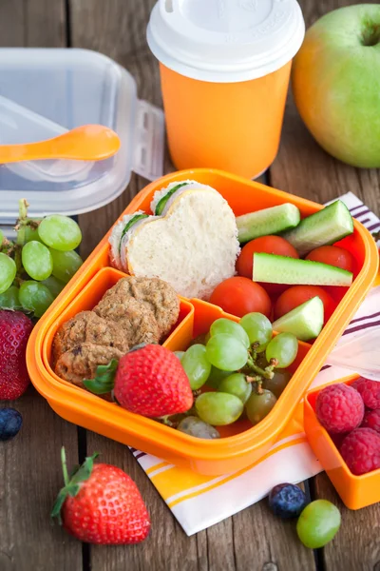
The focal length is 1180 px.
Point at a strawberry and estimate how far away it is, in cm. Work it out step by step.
Location: (146, 382)
Endpoints: (85, 381), (191, 390)
Apparent size = sqrt((191 - 85)**2 + (390 - 381)**2) = 106 px
Physical size ~ 4.8 cm
Depth = focal length * physical size / apparent size = 1180 * 4.8 / 106 = 53.4 cm
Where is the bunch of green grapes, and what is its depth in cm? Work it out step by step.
Location: (237, 372)
Endpoints: (185, 431), (272, 328)
Apparent size = sqrt((272 - 185)**2 + (431 - 328)**2) = 135 px
Physical size ~ 6.3 cm
Depth = focal length * physical size / apparent size = 1180 * 6.3 / 135 = 55.1 cm
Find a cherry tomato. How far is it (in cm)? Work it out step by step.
Location: (241, 297)
Endpoints: (213, 291), (271, 304)
Apparent size = sqrt((271 - 213)**2 + (304 - 291)**2) = 59 px
Physical size ~ 3.0 cm
Depth = focal length * physical size / apparent size = 1180 * 3.0 / 59 = 60.0 cm
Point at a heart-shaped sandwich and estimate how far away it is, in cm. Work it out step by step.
Location: (180, 240)
Endpoints: (110, 246), (237, 234)
Apparent size = sqrt((237 - 110)**2 + (246 - 234)**2) = 128 px
Physical size ~ 6.7 cm
Depth = focal length * physical size / apparent size = 1180 * 6.7 / 128 = 61.8 cm
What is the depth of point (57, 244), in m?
0.614
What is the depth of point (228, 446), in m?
0.530
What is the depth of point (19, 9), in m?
0.819
